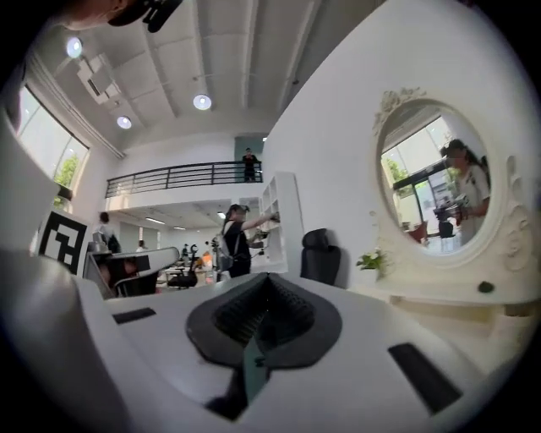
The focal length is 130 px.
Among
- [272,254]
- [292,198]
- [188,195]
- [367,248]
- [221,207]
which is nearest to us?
[367,248]

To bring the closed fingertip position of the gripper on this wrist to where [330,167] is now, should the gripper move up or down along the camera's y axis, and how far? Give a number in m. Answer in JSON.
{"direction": "up", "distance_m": 0.368}

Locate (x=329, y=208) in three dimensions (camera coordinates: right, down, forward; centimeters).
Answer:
(44.4, -2.5, 90.3)

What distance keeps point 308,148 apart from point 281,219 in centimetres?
75.7

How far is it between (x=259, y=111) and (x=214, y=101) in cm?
164.7

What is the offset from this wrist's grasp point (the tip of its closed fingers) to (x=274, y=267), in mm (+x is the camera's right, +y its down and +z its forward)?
(66, 638, 1405)

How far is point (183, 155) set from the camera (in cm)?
340.5

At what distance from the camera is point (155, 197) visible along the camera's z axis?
116.04 inches

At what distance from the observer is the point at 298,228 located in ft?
4.41

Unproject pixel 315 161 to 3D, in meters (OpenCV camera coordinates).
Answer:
(0.397, -0.437, 1.027)

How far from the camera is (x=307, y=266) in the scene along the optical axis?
106.0 cm

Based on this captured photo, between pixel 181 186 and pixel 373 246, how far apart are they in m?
4.06

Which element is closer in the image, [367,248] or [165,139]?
[367,248]

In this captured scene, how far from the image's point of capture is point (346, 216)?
2.392ft

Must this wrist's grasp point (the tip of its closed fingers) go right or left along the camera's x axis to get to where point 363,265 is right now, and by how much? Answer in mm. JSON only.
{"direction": "right", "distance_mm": 413}

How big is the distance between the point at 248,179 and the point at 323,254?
3.13 m

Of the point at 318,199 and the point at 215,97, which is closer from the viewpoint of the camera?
the point at 318,199

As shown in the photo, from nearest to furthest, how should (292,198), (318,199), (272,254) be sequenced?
(318,199), (292,198), (272,254)

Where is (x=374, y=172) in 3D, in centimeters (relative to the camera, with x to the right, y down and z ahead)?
(48.9, -18.1, 48.4)

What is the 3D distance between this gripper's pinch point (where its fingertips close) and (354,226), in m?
0.75

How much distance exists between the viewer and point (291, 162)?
61.58 inches

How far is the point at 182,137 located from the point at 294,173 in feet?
14.41

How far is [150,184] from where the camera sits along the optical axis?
9.852 ft

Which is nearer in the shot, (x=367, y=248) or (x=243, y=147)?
(x=367, y=248)

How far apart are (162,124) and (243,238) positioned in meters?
5.44

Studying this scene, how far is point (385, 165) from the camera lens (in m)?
0.46

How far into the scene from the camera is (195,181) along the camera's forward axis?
10.741 ft
